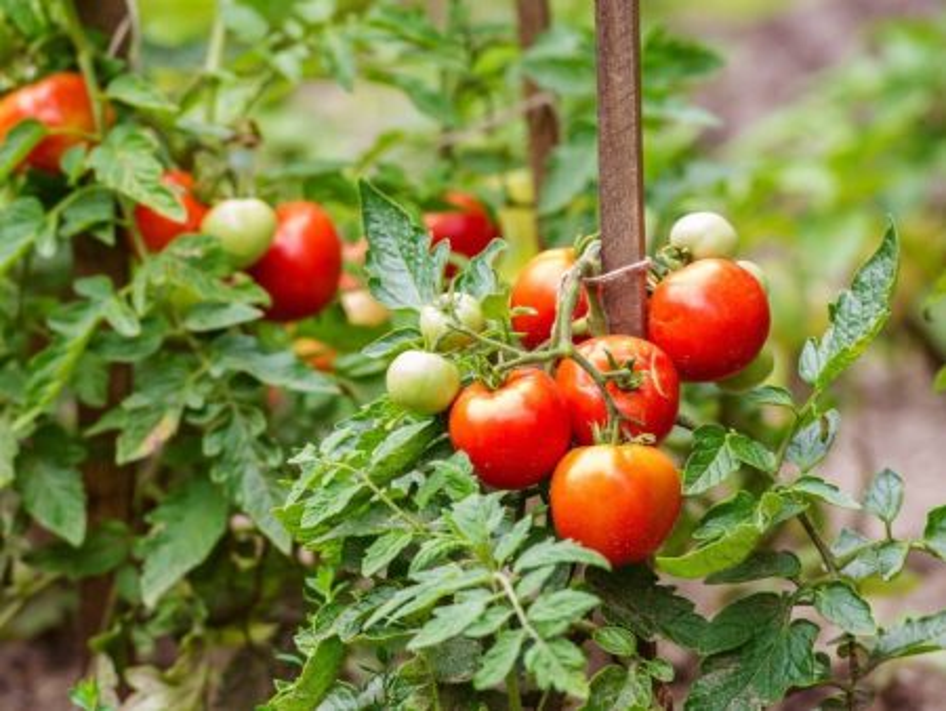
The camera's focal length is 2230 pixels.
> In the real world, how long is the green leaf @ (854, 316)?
Approx. 8.5 cm.
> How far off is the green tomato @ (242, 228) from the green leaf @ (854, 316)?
Approx. 41.1 cm.
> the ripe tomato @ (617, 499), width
Approx. 6.2 cm.
